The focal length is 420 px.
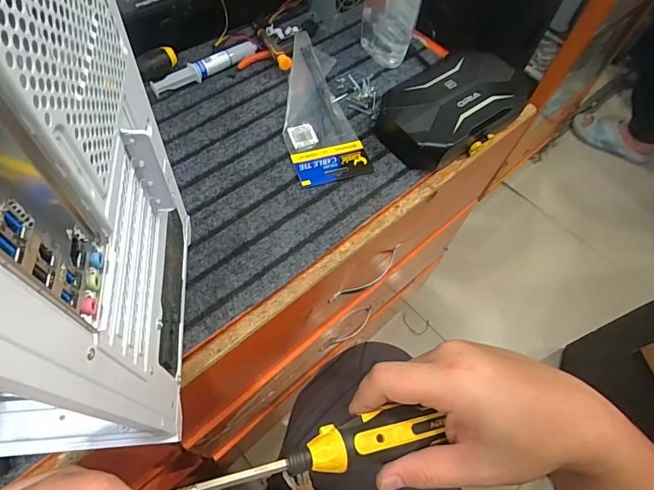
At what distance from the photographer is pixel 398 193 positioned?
49.5cm

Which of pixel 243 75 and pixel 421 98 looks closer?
pixel 421 98

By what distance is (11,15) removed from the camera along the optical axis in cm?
12.0

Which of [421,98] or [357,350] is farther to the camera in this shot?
[357,350]

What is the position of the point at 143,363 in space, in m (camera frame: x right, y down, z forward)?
(-0.111, 0.072, 0.246)

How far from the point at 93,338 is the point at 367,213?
34.4cm

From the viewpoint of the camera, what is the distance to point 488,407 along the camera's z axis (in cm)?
25.3

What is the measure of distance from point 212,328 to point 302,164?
0.221m

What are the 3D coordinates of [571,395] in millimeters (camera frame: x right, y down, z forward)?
(154, 95, 275)

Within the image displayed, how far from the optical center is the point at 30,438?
316mm

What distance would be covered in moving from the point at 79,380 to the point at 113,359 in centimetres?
3.5

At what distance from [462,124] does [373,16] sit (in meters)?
0.224

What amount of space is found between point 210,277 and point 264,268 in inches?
2.14

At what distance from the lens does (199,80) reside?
1.801 feet

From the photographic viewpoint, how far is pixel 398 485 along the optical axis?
274mm

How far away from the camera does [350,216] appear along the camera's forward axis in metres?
0.471

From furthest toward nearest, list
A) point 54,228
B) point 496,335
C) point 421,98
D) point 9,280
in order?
point 496,335, point 421,98, point 54,228, point 9,280

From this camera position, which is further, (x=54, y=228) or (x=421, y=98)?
(x=421, y=98)

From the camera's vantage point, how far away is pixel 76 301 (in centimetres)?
16.3

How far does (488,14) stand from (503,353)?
1.773ft

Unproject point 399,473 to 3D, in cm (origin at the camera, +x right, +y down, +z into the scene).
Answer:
(4.7, 14.9, 27.5)

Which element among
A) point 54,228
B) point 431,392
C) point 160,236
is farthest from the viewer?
point 160,236

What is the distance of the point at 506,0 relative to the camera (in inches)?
24.15
